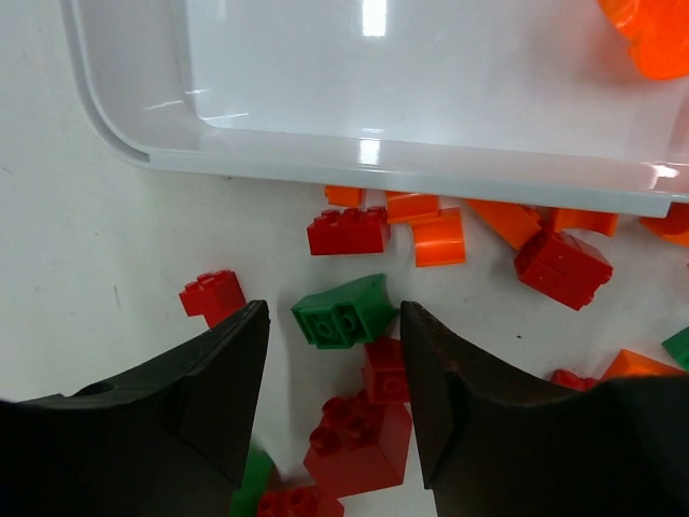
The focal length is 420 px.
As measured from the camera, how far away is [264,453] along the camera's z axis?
19.8cm

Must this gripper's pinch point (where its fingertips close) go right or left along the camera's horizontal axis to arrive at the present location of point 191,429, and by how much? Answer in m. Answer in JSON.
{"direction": "left", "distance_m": 0.024}

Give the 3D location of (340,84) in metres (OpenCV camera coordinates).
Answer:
(-0.002, -0.052, 0.122)

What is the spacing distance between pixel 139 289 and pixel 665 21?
19.0cm

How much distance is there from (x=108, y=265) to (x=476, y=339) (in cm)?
15.2

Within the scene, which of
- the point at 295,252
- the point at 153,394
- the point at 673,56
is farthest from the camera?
the point at 295,252

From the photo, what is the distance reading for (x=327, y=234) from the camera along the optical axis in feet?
0.434

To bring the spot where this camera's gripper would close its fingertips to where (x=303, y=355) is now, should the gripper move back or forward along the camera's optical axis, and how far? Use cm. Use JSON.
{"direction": "forward", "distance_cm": 2.1}

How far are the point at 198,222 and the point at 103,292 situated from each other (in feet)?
0.209

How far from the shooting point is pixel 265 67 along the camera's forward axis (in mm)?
125

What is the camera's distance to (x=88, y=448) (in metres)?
0.052

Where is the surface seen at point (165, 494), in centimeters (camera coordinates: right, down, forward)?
(-3.1, 4.0, 7.2)

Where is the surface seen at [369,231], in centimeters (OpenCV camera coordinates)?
(0.7, -1.0, 12.9)

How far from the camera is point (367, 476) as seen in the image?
145 mm

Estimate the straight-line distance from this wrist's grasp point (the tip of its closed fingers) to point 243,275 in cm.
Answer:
3.9

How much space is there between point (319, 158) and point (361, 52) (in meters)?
0.039

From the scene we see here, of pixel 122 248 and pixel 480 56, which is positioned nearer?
pixel 480 56

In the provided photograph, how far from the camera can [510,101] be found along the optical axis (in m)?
0.114

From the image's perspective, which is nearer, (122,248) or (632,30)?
(632,30)

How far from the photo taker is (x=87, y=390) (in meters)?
0.076

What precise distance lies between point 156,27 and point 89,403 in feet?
0.346

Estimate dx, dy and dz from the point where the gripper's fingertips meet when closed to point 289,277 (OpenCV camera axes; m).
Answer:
(-0.016, -0.011, 0.009)

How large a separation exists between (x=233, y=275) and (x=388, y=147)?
0.079 m

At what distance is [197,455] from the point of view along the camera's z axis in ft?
0.273

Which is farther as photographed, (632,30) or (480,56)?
(480,56)

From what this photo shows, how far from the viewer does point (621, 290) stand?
13.1 cm

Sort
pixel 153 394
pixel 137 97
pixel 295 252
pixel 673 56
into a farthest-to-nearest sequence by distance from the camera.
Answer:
pixel 295 252
pixel 137 97
pixel 673 56
pixel 153 394
